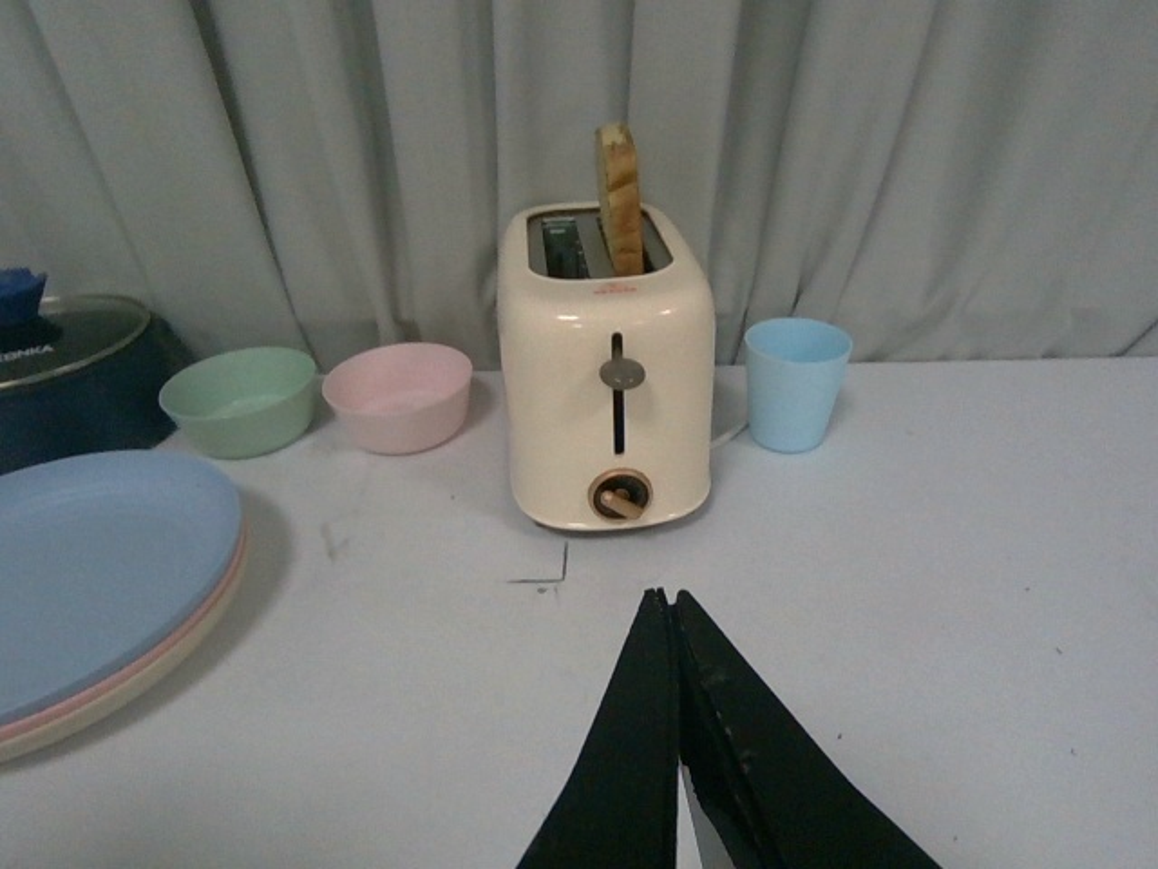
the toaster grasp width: 12 centimeters
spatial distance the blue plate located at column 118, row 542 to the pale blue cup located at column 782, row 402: 46 centimeters
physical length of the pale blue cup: 10 centimeters
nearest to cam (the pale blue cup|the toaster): the toaster
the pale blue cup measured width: 6 centimeters
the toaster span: 19 centimeters
